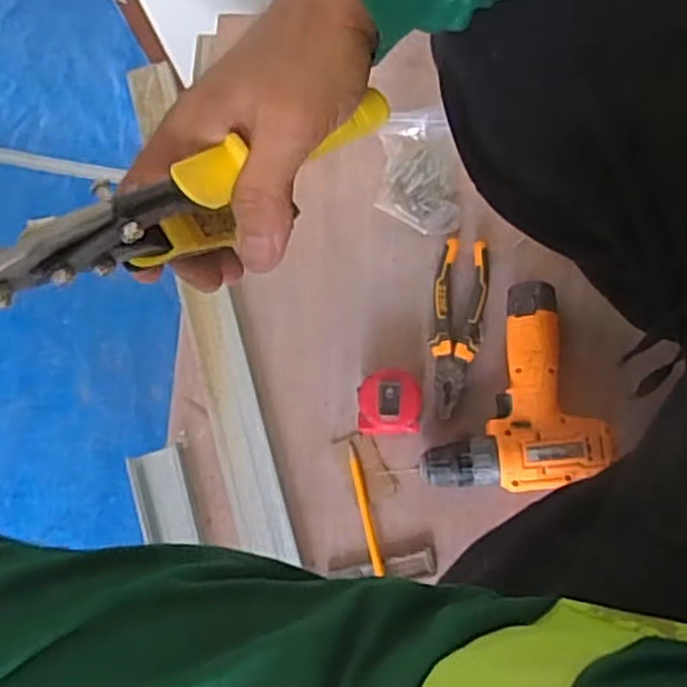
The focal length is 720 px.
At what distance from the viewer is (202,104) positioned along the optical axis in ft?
1.034

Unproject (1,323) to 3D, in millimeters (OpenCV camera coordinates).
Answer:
(-671, -44, 1517)

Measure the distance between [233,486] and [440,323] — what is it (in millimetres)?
262

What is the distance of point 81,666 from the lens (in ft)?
0.784

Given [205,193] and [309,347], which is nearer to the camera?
[205,193]

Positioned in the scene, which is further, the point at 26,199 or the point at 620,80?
the point at 26,199

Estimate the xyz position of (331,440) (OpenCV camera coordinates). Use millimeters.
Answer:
(-9, 98, 742)

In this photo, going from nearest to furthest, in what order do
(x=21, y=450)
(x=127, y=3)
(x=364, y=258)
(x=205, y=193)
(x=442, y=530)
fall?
1. (x=205, y=193)
2. (x=442, y=530)
3. (x=364, y=258)
4. (x=127, y=3)
5. (x=21, y=450)

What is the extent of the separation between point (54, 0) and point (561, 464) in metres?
1.734

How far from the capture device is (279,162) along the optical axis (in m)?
0.301

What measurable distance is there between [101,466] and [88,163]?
685 millimetres

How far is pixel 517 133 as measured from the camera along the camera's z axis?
1.398ft

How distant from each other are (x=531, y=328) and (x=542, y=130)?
0.983 ft

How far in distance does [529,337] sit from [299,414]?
0.815 ft

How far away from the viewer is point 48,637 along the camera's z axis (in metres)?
0.239

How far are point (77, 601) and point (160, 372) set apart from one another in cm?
133.1

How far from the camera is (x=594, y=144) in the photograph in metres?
0.420

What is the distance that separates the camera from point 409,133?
781 mm

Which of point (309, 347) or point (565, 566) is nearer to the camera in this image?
point (565, 566)

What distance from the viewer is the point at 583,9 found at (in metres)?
0.393

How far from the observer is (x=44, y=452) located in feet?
4.944

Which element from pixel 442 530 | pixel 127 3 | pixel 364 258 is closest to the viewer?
pixel 442 530

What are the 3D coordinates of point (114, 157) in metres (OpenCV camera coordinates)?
(-0.508, -0.425, 1.678)
